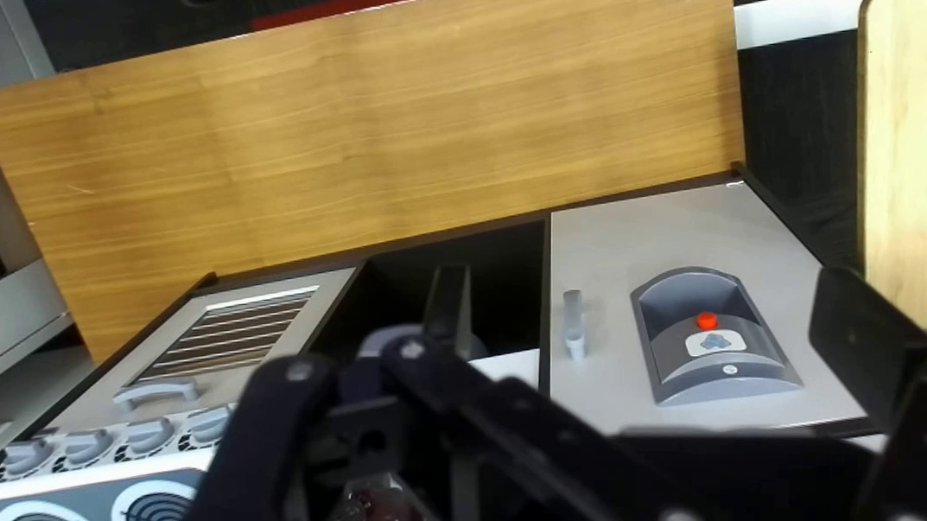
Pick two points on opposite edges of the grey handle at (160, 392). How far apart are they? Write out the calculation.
True span ≈ 9.3 cm
Edges: (113, 401), (196, 386)
Span in the image = √((196 - 113)² + (401 - 386)²) = 84 px
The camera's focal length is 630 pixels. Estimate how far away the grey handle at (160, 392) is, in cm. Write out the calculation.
Depth = focal length × true span / span in the image = 630 × 9.3 / 84 = 69.8 cm
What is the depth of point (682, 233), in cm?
77.4
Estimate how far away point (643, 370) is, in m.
0.528
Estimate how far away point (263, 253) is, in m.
1.054
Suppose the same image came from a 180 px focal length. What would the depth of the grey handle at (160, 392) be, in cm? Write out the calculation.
Depth = focal length × true span / span in the image = 180 × 9.3 / 84 = 19.9 cm
